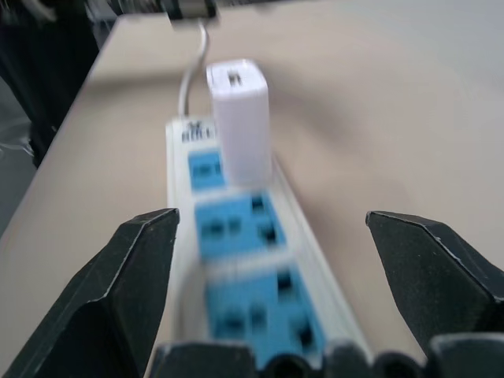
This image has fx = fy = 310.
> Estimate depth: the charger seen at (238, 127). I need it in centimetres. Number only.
13.4
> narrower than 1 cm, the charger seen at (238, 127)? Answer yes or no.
No.
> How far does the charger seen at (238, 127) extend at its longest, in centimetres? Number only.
5.9
